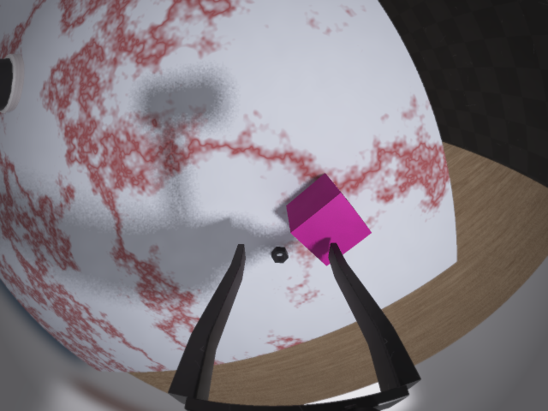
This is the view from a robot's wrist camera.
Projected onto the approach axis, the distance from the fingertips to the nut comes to 5.4 centimetres.
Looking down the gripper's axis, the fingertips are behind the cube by 1.0 centimetres.
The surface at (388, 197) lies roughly 12.7 centimetres from the fingertips.
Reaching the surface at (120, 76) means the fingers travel 15.8 centimetres to the left, 15.0 centimetres up and 5.7 centimetres forward.
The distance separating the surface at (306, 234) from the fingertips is 2.0 centimetres.
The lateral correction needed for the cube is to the right.
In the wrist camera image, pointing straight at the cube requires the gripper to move up.
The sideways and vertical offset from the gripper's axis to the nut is 0.4 centimetres to the left and 5.1 centimetres down.
